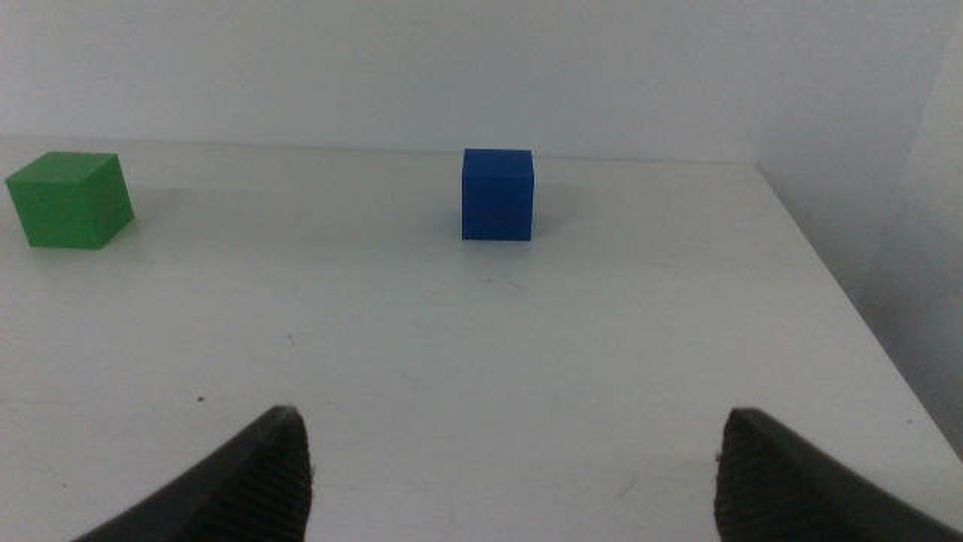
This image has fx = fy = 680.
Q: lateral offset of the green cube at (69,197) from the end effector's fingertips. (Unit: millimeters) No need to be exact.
Left 281 millimeters.
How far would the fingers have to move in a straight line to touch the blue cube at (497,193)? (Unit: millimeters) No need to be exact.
365 millimeters.
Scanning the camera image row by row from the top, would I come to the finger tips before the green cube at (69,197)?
No.
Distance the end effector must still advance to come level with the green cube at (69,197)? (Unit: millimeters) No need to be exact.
340 millimeters.
